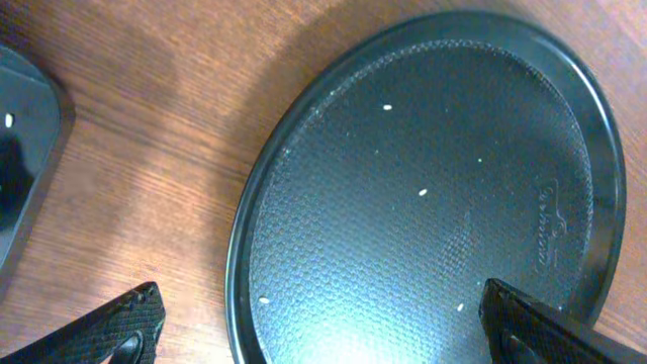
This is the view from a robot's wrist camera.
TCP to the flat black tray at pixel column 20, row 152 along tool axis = 8 cm.
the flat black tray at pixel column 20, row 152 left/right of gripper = Left.
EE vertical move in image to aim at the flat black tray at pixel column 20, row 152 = Up.
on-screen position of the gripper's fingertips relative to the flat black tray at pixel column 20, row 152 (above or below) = Below.
